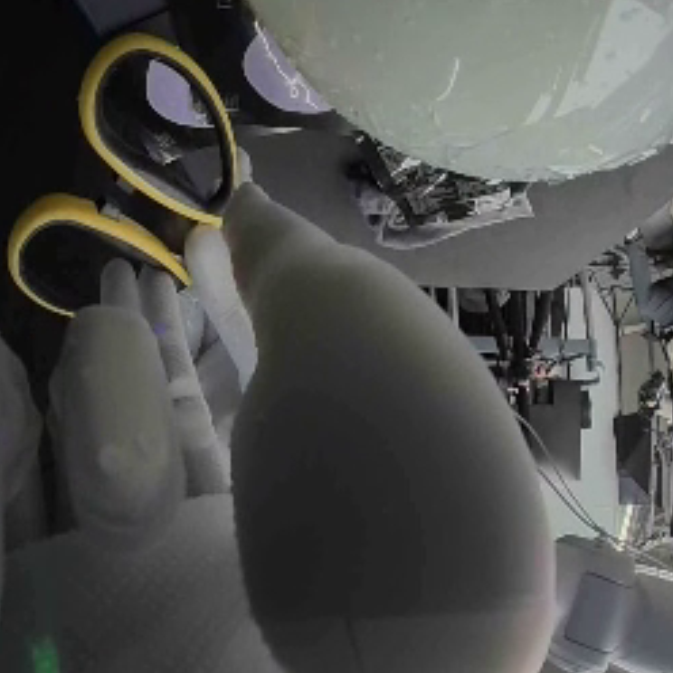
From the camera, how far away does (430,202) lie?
39.7 centimetres

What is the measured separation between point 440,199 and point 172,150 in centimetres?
28.2

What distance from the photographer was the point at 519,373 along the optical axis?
782 mm

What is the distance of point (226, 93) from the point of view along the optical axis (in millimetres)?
244

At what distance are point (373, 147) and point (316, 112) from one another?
0.071 metres

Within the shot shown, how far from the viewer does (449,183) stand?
0.361m

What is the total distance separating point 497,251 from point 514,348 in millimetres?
350

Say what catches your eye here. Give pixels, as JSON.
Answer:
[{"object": "handles", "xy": [139, 183]}]

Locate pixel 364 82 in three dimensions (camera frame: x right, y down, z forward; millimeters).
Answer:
(8, -43, 71)

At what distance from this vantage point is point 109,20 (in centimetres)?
17.5

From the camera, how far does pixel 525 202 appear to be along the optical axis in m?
0.404

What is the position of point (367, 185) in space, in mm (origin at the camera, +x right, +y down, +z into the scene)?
(35, -121, 362)

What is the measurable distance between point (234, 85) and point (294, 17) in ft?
0.680

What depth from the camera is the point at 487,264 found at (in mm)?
576

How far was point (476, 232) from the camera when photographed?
0.486 metres
